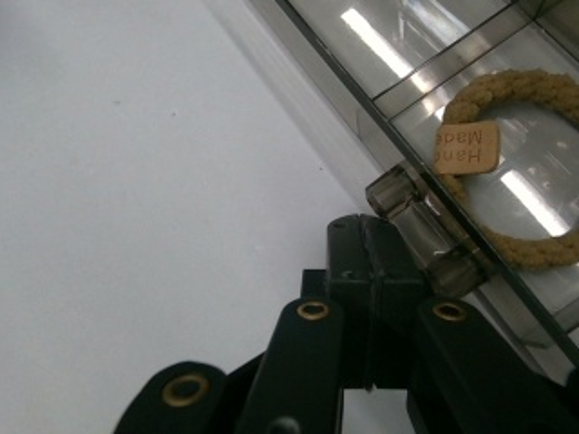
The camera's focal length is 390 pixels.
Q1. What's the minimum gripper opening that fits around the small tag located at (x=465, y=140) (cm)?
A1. 1.6 centimetres.

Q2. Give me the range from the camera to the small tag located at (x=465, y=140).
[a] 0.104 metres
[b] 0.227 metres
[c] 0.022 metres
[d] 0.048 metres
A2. a

